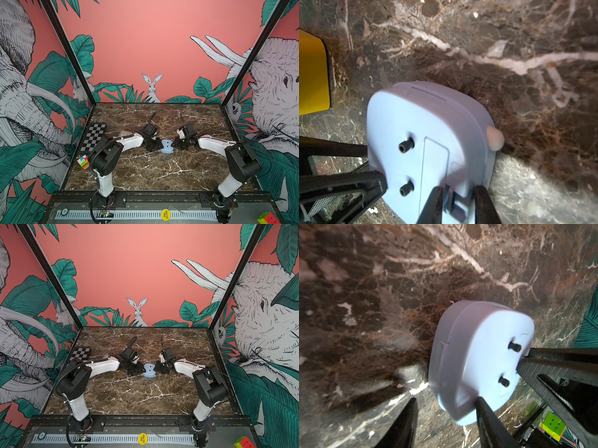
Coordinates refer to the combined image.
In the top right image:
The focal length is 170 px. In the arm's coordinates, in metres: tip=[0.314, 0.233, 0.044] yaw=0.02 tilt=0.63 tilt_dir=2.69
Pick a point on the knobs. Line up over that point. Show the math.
Knobs: pixel (406, 145)
Going straight down, the gripper lands at: (458, 193)
Gap right in the picture ≈ -0.030 m
Gap up in the picture ≈ 0.023 m
Picture right, in the arm's axes = (cos(yaw), sin(yaw)) = (cos(0.02), sin(0.02)) = (1.000, 0.020)
Picture up, in the arm's axes = (-sin(yaw), cos(yaw)) = (-0.020, 1.000)
Move = gap right × picture right + gap up × picture up = -0.030 × (1.000, 0.020) + 0.023 × (-0.020, 1.000) = (-0.030, 0.022) m
New position = tip + move = (0.314, 0.233) + (-0.030, 0.022) = (0.284, 0.255) m
Distance to move = √((-0.030)² + 0.022²) = 0.037 m
Lined up already (within 0.02 m)? 0.037 ≥ 0.02, so no
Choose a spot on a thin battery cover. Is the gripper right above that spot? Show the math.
Thin battery cover: pixel (435, 163)
Going straight down, the gripper lands at: (458, 193)
Gap right in the picture ≈ -0.013 m
Gap up in the picture ≈ 0.015 m
Picture right, in the arm's axes = (cos(yaw), sin(yaw)) = (cos(0.02), sin(0.02)) = (1.000, 0.020)
Picture up, in the arm's axes = (-sin(yaw), cos(yaw)) = (-0.020, 1.000)
Move = gap right × picture right + gap up × picture up = -0.013 × (1.000, 0.020) + 0.015 × (-0.020, 1.000) = (-0.013, 0.015) m
New position = tip + move = (0.314, 0.233) + (-0.013, 0.015) = (0.301, 0.248) m
Distance to move = √((-0.013)² + 0.015²) = 0.01985 m
Lined up (within 0.02 m)? 0.01985 < 0.02, so yes
